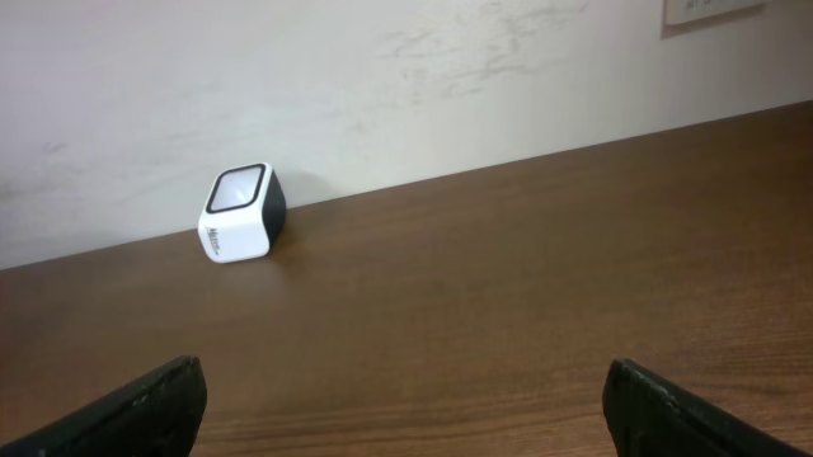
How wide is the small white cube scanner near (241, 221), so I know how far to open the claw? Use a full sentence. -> A gripper closing on the small white cube scanner near (241, 221) needs an opening of about 11.5 cm.
